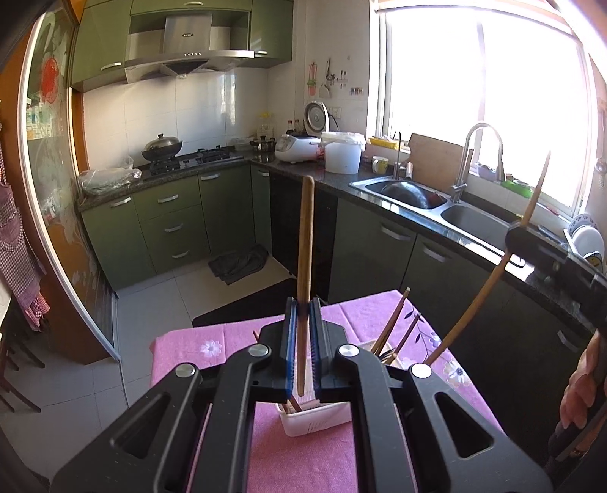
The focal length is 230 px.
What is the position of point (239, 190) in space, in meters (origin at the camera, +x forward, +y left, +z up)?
(1.655, 0.459, 0.427)

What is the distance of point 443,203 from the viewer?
35.83 inches

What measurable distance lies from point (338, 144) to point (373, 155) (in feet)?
1.179

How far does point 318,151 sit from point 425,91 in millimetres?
810

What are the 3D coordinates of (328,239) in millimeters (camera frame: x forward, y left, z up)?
(1159, -136, 45)

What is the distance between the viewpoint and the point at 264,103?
6.361ft

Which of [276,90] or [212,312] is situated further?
[276,90]

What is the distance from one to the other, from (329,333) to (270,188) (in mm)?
1457

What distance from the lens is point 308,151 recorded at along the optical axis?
1339 mm

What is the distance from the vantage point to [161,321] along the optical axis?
1.264 meters

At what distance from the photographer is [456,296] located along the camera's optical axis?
65.2 centimetres

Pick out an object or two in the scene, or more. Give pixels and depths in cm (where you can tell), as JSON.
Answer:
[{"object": "stove", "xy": [190, 157], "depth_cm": 159.8}, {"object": "white utensil holder", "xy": [315, 419], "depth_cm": 20.6}, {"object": "pink flowered tablecloth", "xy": [190, 345], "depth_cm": 40.0}, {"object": "wooden chopstick", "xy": [305, 243]}]

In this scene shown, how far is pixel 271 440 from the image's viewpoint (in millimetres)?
260

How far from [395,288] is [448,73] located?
1257 mm

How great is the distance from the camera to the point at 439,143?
39.88 inches

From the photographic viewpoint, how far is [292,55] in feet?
4.842

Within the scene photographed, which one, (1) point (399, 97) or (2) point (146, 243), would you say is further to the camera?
(2) point (146, 243)

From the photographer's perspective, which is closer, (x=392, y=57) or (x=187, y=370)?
(x=187, y=370)
